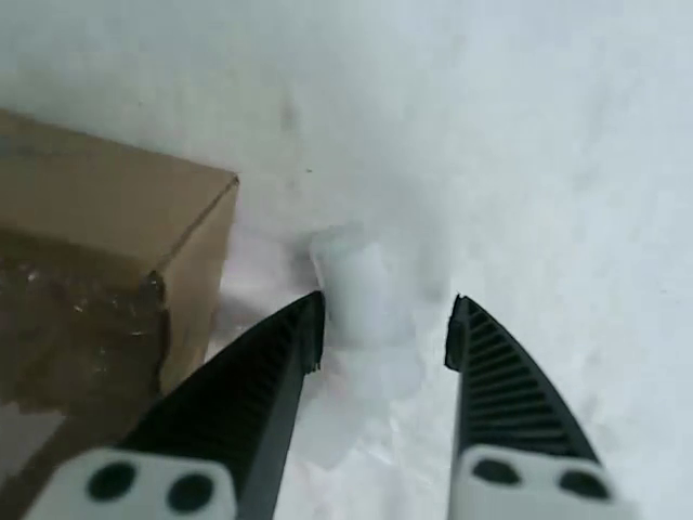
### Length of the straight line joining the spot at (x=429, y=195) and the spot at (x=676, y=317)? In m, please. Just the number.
0.087

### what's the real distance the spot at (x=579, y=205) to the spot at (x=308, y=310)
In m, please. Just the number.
0.081

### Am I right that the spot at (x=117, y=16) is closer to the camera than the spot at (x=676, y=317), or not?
Yep

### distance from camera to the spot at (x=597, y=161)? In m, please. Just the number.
0.134

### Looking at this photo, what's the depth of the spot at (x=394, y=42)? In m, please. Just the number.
0.124

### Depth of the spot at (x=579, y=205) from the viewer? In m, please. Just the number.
0.138

